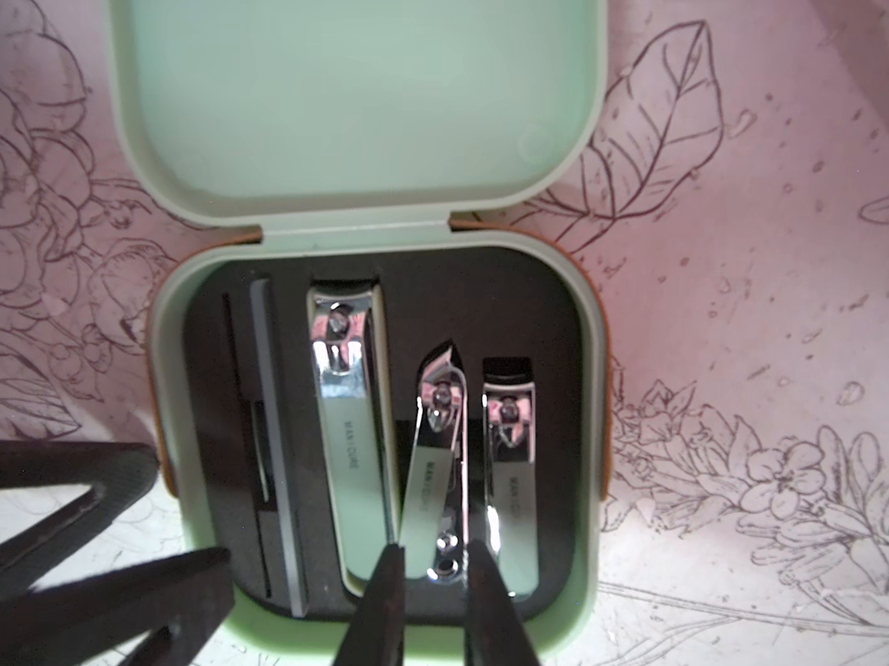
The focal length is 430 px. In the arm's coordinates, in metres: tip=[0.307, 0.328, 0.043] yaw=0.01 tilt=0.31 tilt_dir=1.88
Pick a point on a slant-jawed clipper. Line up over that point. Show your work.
Slant-jawed clipper: pixel (438, 455)
Where the gripper would land: (442, 521)
Offset right in the image ≈ -0.002 m
Offset up in the image ≈ 0.018 m
Image right, in the arm's axes = (cos(yaw), sin(yaw)) = (cos(0.01), sin(0.01)) = (1.000, 0.010)
Image up, in the arm's axes = (-sin(yaw), cos(yaw)) = (-0.010, 1.000)
Move = offset right · image right + offset up · image up = -0.002 · (1.000, 0.010) + 0.018 · (-0.010, 1.000) = (-0.002, 0.018) m
Goal = tip + move = (0.307, 0.328) + (-0.002, 0.018) = (0.305, 0.346) m
Length of the move = √((-0.002)² + 0.018²) = 0.018 m
Already lined up (within 0.02 m)? 0.018 < 0.02, so yes
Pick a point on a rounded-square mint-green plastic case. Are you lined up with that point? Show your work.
Rounded-square mint-green plastic case: pixel (593, 414)
Where the gripper would land: (442, 521)
Offset right in the image ≈ 0.035 m
Offset up in the image ≈ 0.031 m
Image right, in the arm's axes = (cos(yaw), sin(yaw)) = (cos(0.01), sin(0.01)) = (1.000, 0.010)
Image up, in the arm's axes = (-sin(yaw), cos(yaw)) = (-0.010, 1.000)
Move = offset right · image right + offset up · image up = 0.035 · (1.000, 0.010) + 0.031 · (-0.010, 1.000) = (0.035, 0.031) m
Goal = tip + move = (0.307, 0.328) + (0.035, 0.031) = (0.342, 0.359) m
Length of the move = √(0.035² + 0.031²) = 0.047 m
Lined up (within 0.02 m)? 0.047 ≥ 0.02, so no
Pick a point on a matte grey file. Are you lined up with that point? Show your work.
Matte grey file: pixel (273, 455)
Where the gripper would land: (442, 521)
Offset right in the image ≈ -0.045 m
Offset up in the image ≈ 0.015 m
Image right, in the arm's axes = (cos(yaw), sin(yaw)) = (cos(0.01), sin(0.01)) = (1.000, 0.010)
Image up, in the arm's axes = (-sin(yaw), cos(yaw)) = (-0.010, 1.000)
Move = offset right · image right + offset up · image up = -0.045 · (1.000, 0.010) + 0.015 · (-0.010, 1.000) = (-0.045, 0.015) m
Goal = tip + move = (0.307, 0.328) + (-0.045, 0.015) = (0.262, 0.343) m
Length of the move = √((-0.045)² + 0.015²) = 0.047 m
Lined up (within 0.02 m)? 0.047 ≥ 0.02, so no
